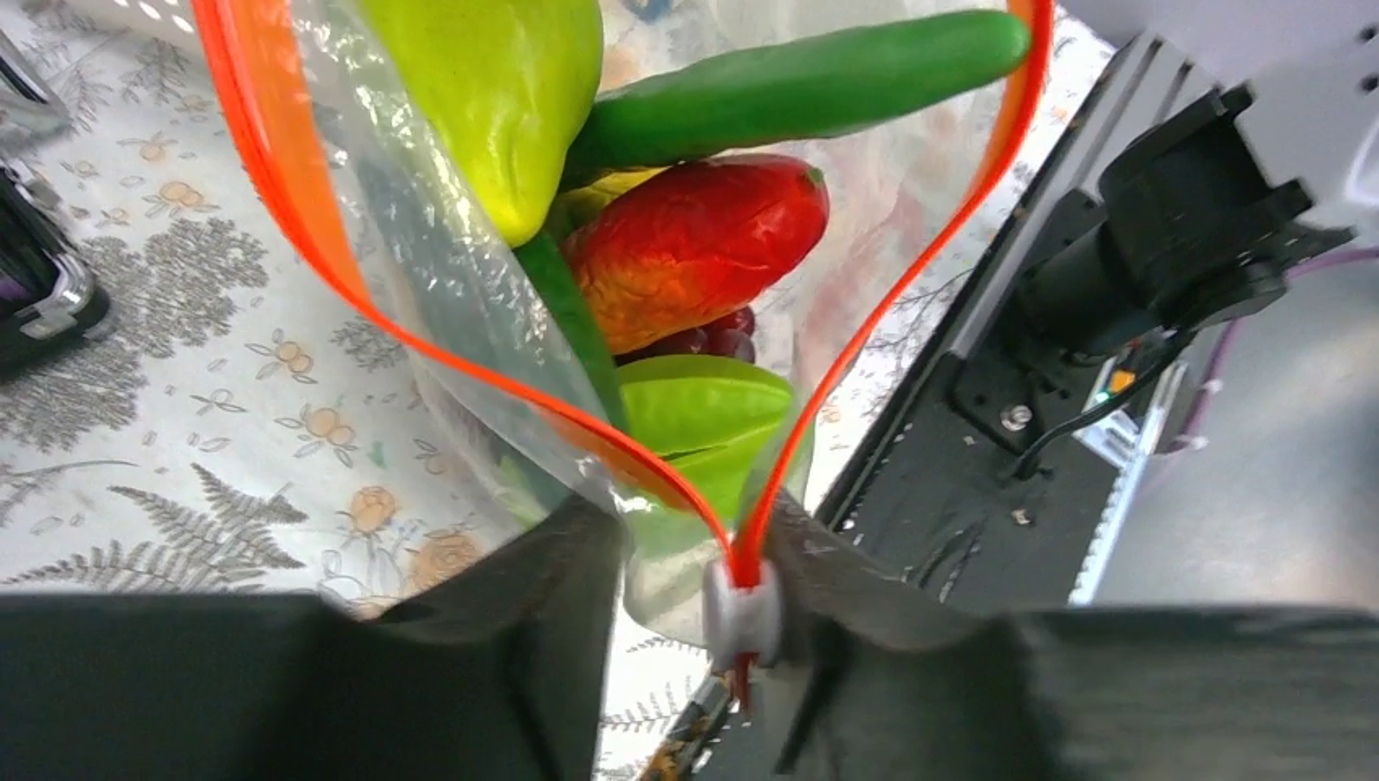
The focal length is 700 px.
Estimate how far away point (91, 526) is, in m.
0.26
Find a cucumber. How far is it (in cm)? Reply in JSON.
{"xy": [825, 85], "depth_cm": 14.4}
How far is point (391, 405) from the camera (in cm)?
30.7
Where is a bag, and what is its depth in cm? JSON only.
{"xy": [448, 272], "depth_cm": 12.4}
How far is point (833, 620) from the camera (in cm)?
7.2
